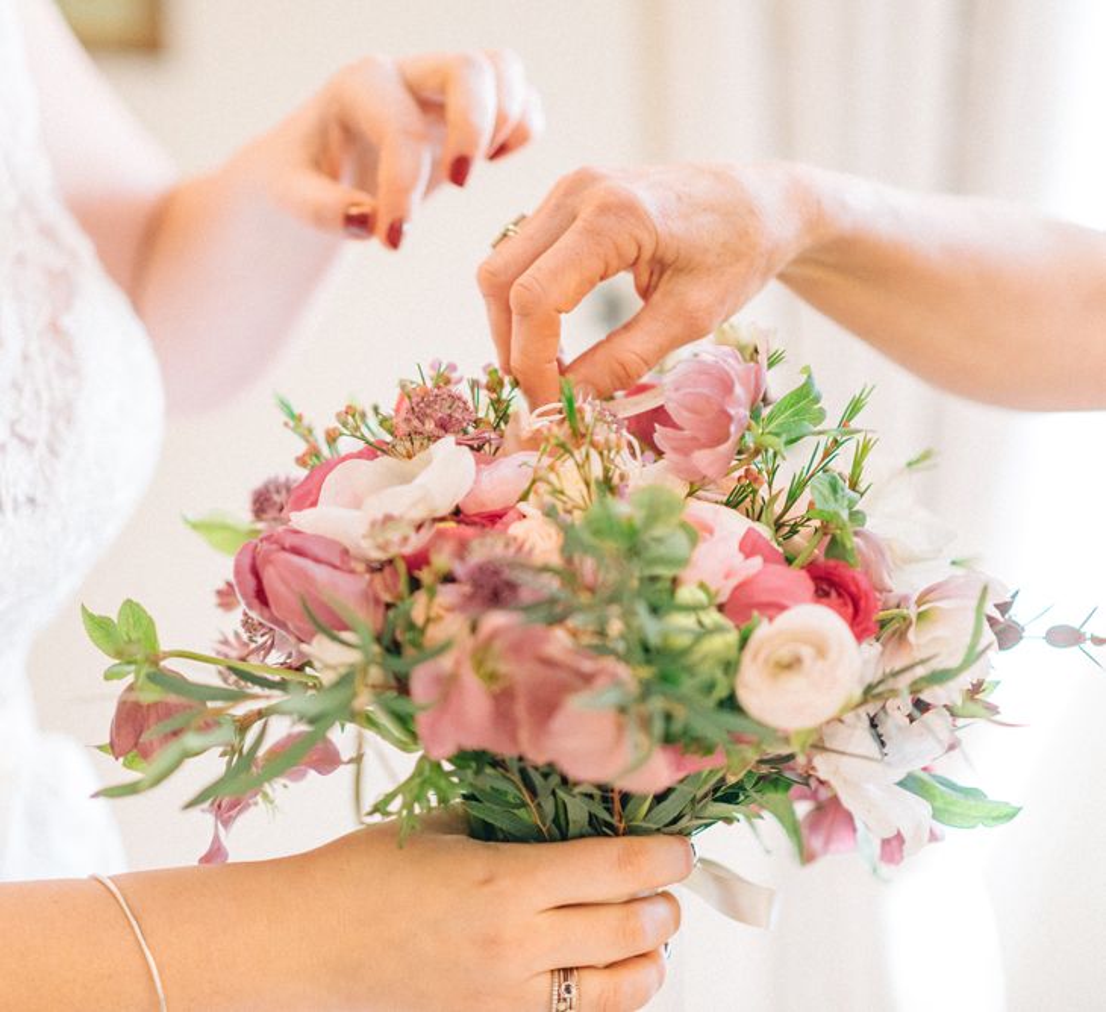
### So how far away from us is the thin gold bracelet in this picture?
Options: 289mm | 1079mm | 449mm | 696mm
696mm

